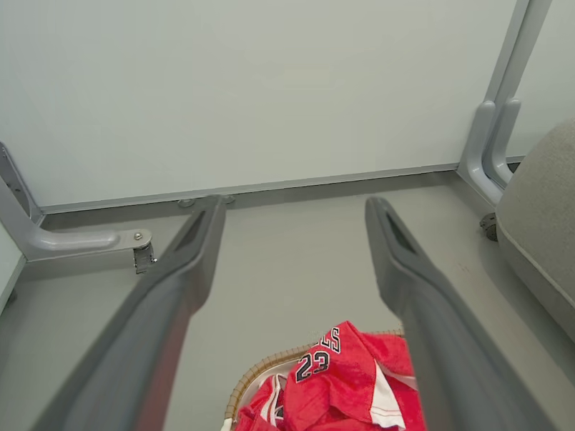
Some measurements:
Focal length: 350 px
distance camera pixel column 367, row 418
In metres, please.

Roughly 0.362 m

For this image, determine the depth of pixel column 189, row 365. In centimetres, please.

Roughly 54.6 cm

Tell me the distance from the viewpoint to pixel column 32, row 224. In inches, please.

Roughly 22.8 in

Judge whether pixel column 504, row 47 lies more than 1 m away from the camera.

No

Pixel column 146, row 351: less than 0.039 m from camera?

No

